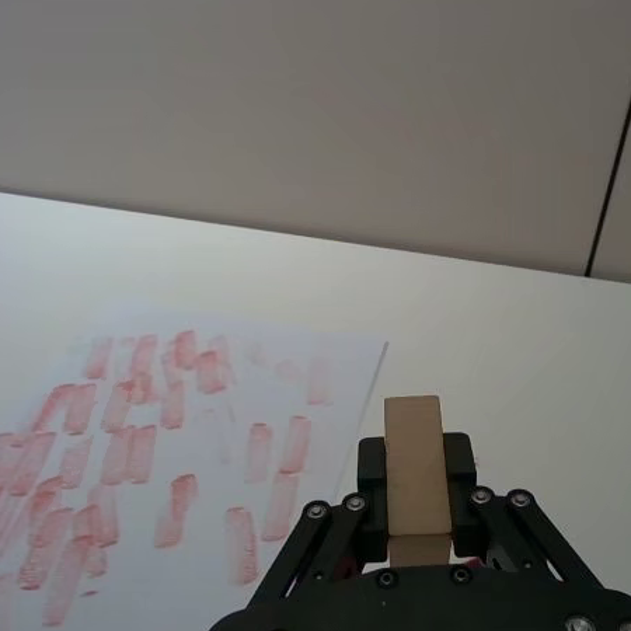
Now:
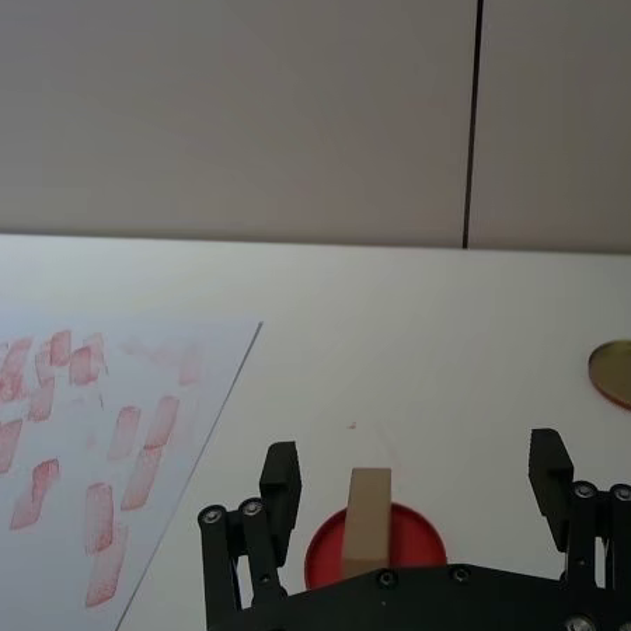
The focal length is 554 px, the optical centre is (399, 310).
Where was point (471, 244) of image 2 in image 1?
[596, 271]
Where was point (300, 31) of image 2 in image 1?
[457, 41]
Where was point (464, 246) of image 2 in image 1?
[588, 272]
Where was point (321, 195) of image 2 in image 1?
[447, 209]
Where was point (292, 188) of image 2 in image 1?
[418, 199]
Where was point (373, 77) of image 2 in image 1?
[526, 95]
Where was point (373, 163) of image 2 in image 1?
[508, 182]
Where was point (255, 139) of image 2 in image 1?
[389, 147]
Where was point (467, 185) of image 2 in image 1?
[604, 213]
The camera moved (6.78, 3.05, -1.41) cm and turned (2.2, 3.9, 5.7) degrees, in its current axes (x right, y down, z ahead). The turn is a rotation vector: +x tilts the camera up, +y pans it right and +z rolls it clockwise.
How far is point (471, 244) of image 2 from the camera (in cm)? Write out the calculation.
Match in image 1: (596, 271)
Lens distortion: small
Corrected for the turn = (596, 271) rotated by (-2.2, -3.9, -5.7) degrees = (550, 276)
Shift in x = 550 - 471 = 79 px
Pixels from centre = 550 - 399 = 151 px
Depth = (focal length × move right - pixels from centre × move ahead) / shift = (554 × 6.78 - 151 × (-1.41)) / 79 = (3756.12 - (-212.91)) / 79 = 3969.03 / 79 = 50.2 cm
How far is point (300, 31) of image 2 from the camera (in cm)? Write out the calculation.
Match in image 1: (457, 41)
Lens distortion: small
Corrected for the turn = (457, 41) rotated by (-2.2, -3.9, -5.7) degrees = (393, 65)
Shift in x = 393 - 300 = 93 px
Pixels from centre = 393 - 399 = -6 px
Depth = (focal length × move right - pixels from centre × move ahead) / shift = (554 × 6.78 - (-6) × (-1.41)) / 93 = (3756.12 - 8.46) / 93 = 3747.66 / 93 = 40.3 cm
